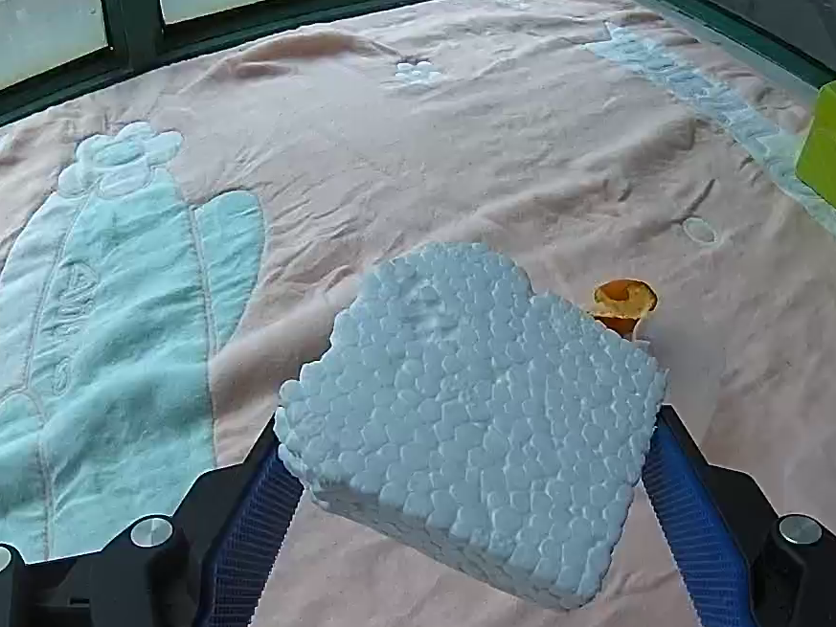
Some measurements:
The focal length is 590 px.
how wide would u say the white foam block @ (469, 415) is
About 2.4 in.
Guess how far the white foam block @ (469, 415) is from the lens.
The white foam block @ (469, 415) sits about 4.0 in away.
